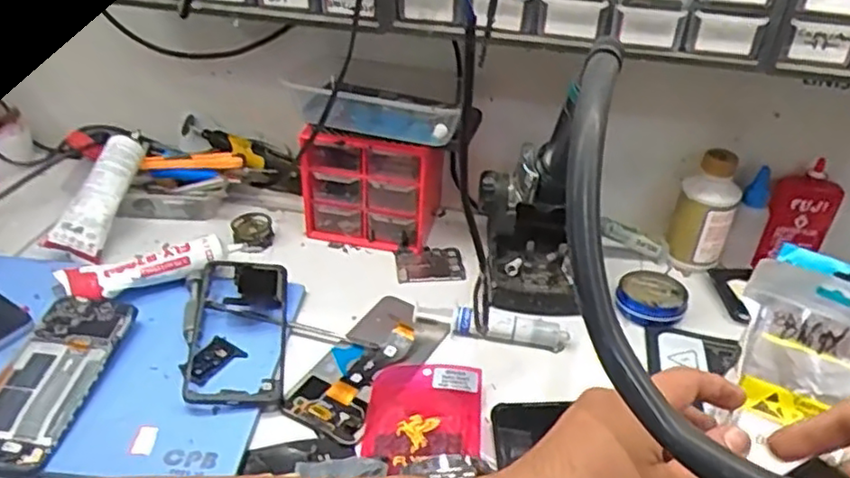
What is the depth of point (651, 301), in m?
0.627
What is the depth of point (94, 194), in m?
0.682
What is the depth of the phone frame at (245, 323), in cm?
57.4
